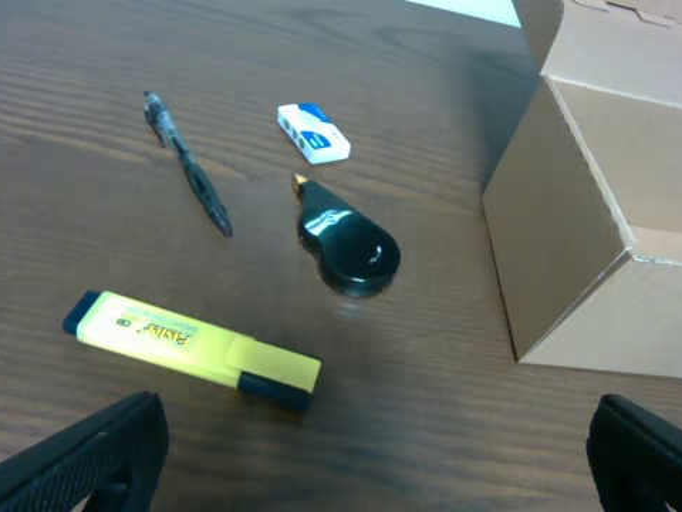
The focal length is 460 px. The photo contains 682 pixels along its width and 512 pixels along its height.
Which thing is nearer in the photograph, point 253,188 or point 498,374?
point 498,374

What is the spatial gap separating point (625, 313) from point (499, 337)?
7.2 cm

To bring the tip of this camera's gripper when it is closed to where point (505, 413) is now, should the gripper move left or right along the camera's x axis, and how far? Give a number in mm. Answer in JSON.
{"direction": "right", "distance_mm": 78}

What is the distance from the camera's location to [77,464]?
7.5 centimetres

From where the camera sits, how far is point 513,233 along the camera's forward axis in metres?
0.27

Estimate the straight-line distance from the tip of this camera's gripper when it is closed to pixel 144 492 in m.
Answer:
0.05

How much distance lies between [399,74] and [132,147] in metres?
0.24

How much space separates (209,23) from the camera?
421mm

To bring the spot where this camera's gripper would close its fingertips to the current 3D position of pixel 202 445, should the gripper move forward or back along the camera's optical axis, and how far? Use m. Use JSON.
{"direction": "forward", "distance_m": 0.106}

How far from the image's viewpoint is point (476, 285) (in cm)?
28.1

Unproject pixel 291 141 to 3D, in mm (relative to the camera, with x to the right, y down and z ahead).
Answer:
(-35, -83, 337)

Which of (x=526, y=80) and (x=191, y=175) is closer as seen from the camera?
(x=191, y=175)

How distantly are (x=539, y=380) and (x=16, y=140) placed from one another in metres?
0.34

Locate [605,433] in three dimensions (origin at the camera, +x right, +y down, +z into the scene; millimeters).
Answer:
(52, 35, 87)

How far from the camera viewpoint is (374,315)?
0.26 metres

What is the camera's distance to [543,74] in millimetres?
262

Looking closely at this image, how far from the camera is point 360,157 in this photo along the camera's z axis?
339 millimetres

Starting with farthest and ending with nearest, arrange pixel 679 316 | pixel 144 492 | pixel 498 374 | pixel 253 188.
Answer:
pixel 253 188, pixel 498 374, pixel 679 316, pixel 144 492

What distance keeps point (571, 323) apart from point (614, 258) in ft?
0.15

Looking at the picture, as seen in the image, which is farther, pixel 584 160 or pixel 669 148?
pixel 669 148

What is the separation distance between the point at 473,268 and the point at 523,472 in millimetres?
123

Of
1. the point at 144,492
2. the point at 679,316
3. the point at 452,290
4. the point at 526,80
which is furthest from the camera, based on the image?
the point at 526,80

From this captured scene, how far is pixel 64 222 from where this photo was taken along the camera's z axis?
0.26m

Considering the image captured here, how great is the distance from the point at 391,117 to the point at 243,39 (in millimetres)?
154

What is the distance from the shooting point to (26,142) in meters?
0.29

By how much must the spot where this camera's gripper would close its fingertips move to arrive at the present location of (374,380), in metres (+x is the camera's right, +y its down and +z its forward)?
(0.011, 0.029, 0.137)

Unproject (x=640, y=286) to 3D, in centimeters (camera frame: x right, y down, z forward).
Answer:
(12.9, 1.3, 18.9)
